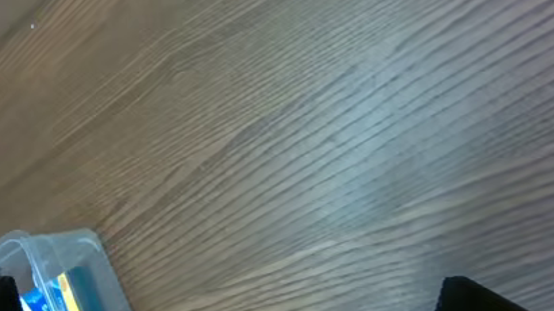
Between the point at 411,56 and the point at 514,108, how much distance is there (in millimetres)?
81

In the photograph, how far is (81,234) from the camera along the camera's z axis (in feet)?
1.488

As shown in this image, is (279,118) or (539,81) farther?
(279,118)

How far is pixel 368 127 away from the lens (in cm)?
36.9

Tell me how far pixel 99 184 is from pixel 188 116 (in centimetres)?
13.1

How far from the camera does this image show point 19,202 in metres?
0.492

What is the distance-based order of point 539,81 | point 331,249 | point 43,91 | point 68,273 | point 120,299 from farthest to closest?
point 43,91
point 120,299
point 68,273
point 331,249
point 539,81

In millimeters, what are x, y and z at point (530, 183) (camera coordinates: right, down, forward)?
(178, 19, 336)

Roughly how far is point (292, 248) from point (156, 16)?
0.261 m

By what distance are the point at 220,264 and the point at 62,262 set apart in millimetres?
156

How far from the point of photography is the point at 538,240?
1.101ft

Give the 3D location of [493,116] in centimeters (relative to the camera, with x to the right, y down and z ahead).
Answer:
(15.7, -2.9, 34.1)

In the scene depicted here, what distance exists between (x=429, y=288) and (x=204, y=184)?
0.682 feet

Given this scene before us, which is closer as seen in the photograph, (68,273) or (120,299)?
(68,273)

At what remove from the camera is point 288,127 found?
389mm

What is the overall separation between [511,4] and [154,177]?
1.100 ft

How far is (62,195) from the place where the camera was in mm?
471

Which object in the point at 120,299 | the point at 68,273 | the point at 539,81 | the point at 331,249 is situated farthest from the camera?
the point at 120,299

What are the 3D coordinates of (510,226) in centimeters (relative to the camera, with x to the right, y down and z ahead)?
(16.7, 5.1, 34.0)

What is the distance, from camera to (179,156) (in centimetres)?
42.4

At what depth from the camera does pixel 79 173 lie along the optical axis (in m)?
0.463

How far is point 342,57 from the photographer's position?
37.3 cm

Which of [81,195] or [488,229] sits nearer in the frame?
[488,229]
